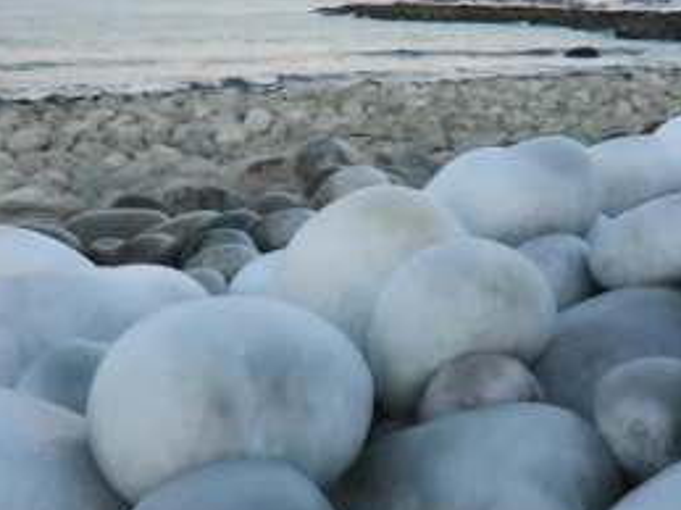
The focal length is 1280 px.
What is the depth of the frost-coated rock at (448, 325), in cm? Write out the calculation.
Endpoints: (366, 356), (548, 279)
Actual size ≈ 28.7 cm
Size in the image = √((548 − 366)² + (356 − 279)²) = 198 px
Depth = focal length × actual size ÷ size in the image = 1280 × 28.7 ÷ 198 = 185.5 cm
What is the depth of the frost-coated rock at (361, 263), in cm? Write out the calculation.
Endpoints: (422, 191), (312, 311)
Actual size ≈ 27.7 cm
Size in the image = √((422 − 312)² + (311 − 191)²) = 163 px
Depth = focal length × actual size ÷ size in the image = 1280 × 27.7 ÷ 163 = 217.5 cm
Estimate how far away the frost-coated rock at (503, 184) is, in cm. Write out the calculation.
Endpoints: (424, 190), (593, 160)
Actual size ≈ 34.6 cm
Size in the image = √((593 − 424)² + (190 − 160)²) = 172 px
Depth = focal length × actual size ÷ size in the image = 1280 × 34.6 ÷ 172 = 257.5 cm
